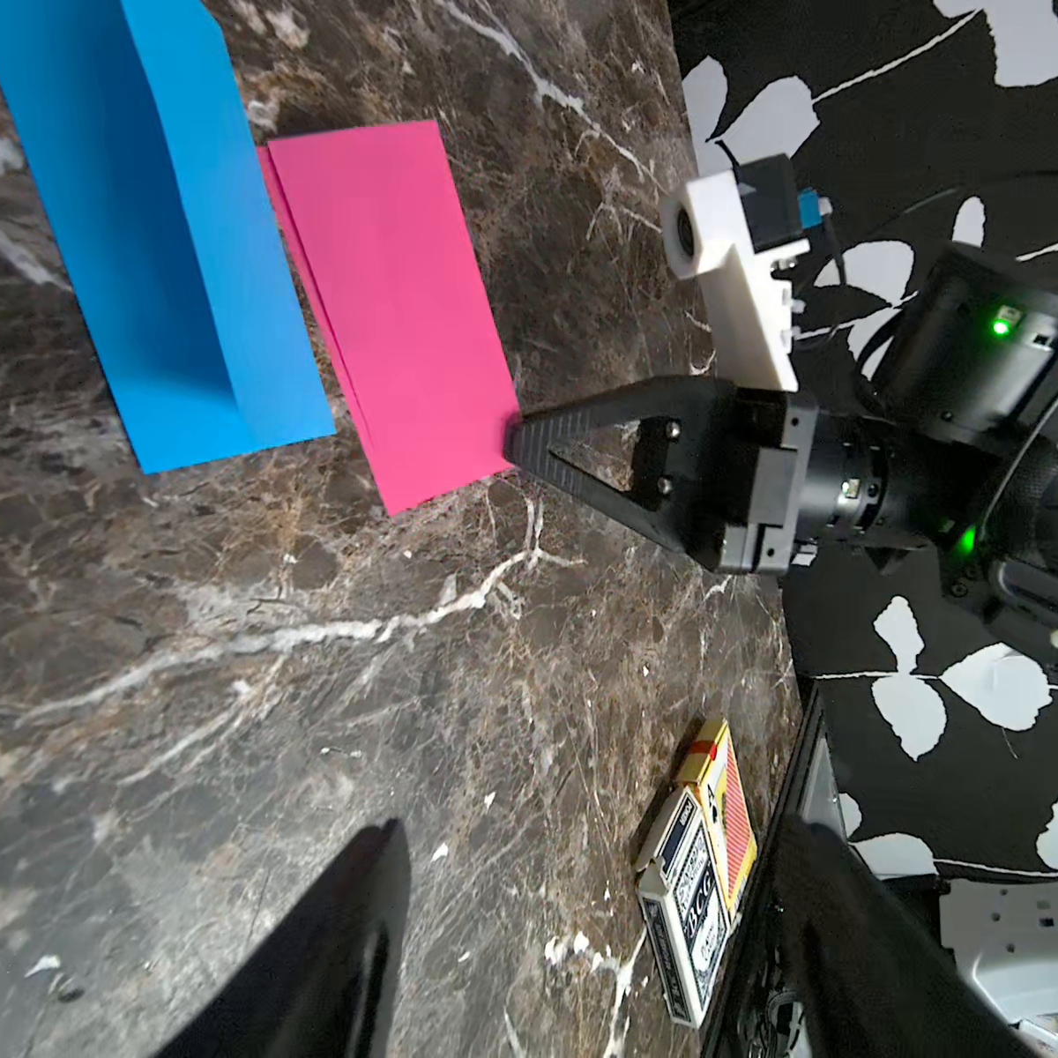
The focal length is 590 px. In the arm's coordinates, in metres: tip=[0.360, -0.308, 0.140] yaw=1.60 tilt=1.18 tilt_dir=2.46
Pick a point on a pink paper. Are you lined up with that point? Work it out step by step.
Pink paper: at (358, 185)
Spot straight below the gripper: (209, 796)
Error right in the picture ≈ 0.001 m
Error up in the picture ≈ 0.177 m
Picture right, in the arm's axes = (cos(yaw), sin(yaw)) = (cos(1.60), sin(1.60)) = (-0.029, 1.000)
Picture up, in the arm's axes = (-sin(yaw), cos(yaw)) = (-1.000, -0.029)
Move = error right × picture right + error up × picture up = 0.001 × (-0.029, 1.000) + 0.177 × (-1.000, -0.029) = (-0.177, -0.004) m
New position = tip + move = (0.360, -0.308) + (-0.177, -0.004) = (0.183, -0.312) m
Distance to move = √((-0.177)² + (-0.004)²) = 0.177 m
Lined up (within 0.02 m)? 0.177 ≥ 0.02, so no
